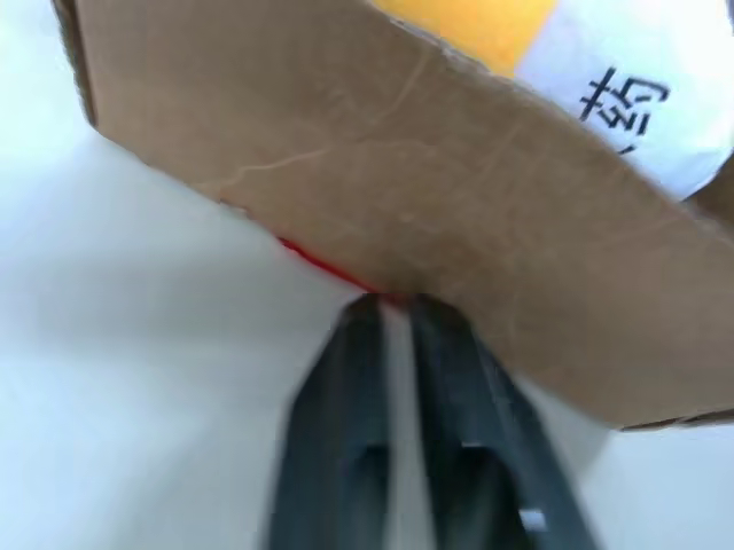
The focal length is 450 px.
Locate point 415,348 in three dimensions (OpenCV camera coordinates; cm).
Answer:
(0.8, 1.2, 7.8)

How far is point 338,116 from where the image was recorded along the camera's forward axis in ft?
0.239

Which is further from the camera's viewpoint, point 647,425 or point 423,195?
point 647,425

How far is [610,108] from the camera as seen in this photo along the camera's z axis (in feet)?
0.276

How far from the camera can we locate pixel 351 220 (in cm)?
9.1

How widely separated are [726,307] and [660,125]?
3.3 cm

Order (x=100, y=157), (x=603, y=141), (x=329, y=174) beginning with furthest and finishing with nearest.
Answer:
(x=100, y=157), (x=329, y=174), (x=603, y=141)

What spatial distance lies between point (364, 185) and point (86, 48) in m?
0.060

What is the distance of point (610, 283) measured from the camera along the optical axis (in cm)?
7.9

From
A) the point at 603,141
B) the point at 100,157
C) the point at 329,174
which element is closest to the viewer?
the point at 603,141

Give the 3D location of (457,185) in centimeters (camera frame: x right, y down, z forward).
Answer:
(1.5, -1.5, 7.4)

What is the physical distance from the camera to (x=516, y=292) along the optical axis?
0.292ft

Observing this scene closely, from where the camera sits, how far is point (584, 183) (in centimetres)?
6.5

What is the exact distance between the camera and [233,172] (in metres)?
0.096

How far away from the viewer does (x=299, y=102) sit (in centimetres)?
7.2

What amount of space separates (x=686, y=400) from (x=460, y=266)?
0.062m

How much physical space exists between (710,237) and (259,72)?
0.072 m

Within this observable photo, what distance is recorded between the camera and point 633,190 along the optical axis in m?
0.063

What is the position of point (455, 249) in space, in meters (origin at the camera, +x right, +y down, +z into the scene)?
(0.017, -0.005, 0.086)

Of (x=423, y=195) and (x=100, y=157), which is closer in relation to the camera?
(x=423, y=195)

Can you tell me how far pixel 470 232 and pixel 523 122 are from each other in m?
0.024

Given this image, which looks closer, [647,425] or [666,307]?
[666,307]
